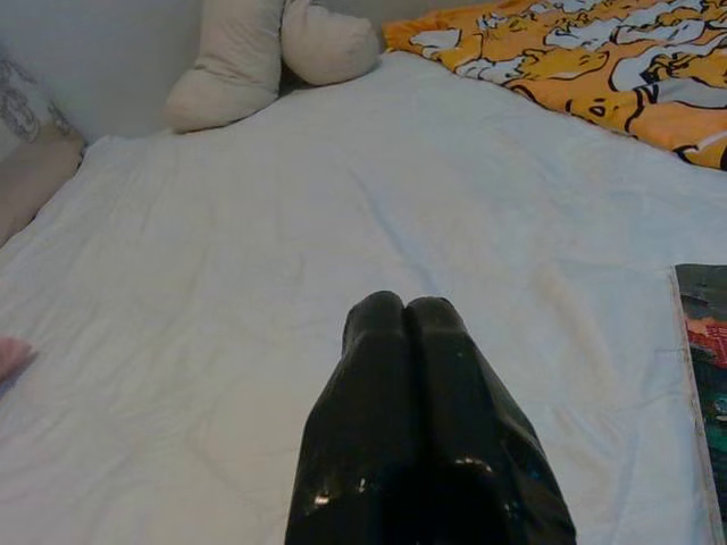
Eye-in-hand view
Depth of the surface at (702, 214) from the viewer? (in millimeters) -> 355 millimeters
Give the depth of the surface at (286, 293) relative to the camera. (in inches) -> 16.0 inches
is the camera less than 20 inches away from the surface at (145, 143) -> No
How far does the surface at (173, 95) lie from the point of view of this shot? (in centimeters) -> 92.9 centimeters
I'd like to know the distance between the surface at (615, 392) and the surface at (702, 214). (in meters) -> 0.197 meters
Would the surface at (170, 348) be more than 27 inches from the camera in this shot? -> No
